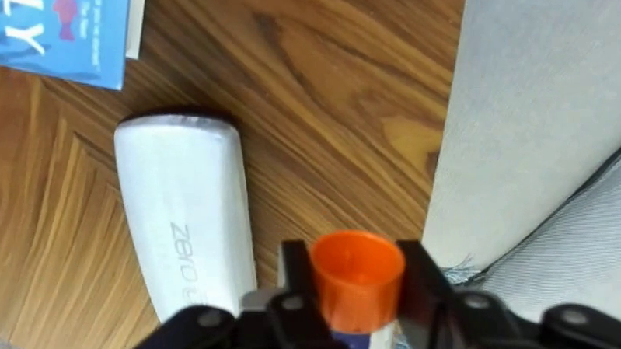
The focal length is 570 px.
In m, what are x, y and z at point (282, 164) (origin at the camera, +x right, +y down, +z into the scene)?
(-0.015, -0.005, 0.292)

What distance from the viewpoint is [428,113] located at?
0.281 m

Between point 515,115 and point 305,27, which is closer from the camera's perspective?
point 305,27

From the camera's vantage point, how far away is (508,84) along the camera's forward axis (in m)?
0.612

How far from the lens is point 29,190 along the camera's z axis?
0.297 m

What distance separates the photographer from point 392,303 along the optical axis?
0.491 feet

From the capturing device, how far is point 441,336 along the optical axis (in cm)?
13.5

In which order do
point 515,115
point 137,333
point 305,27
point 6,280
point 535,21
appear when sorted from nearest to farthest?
point 305,27
point 6,280
point 137,333
point 535,21
point 515,115

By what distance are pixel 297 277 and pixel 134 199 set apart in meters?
0.154

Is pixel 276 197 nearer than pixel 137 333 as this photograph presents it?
Yes

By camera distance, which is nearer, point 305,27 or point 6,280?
point 305,27

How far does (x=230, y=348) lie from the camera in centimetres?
11.4

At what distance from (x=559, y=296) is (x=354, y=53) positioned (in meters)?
0.614

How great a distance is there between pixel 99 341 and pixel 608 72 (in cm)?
54.5

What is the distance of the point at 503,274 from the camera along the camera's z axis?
2.612ft

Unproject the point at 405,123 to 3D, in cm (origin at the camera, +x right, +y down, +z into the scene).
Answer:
(4.5, -2.4, 28.3)

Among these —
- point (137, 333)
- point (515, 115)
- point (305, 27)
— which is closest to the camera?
point (305, 27)

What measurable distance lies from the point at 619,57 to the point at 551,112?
0.076 meters

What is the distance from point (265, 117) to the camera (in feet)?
0.908

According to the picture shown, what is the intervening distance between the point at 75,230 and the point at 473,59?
1.445ft

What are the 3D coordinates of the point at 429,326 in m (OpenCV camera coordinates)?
(0.029, 0.037, 0.140)

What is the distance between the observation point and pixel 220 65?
0.856 ft

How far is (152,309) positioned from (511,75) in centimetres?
43.5
